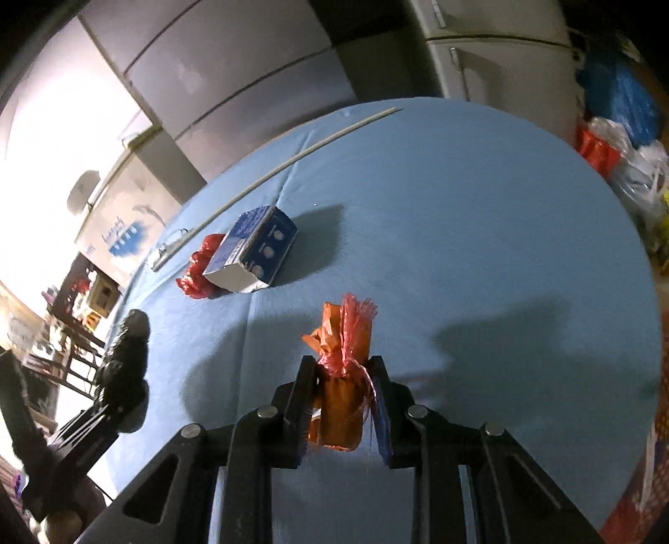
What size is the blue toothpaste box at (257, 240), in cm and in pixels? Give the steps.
Physical size ≈ 10.0 cm
Edges: (230, 291), (276, 207)
Size in pixels = √((276 - 230)² + (291 - 207)²) = 96 px
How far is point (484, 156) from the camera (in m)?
0.226
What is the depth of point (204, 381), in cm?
21.3
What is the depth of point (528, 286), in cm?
14.0
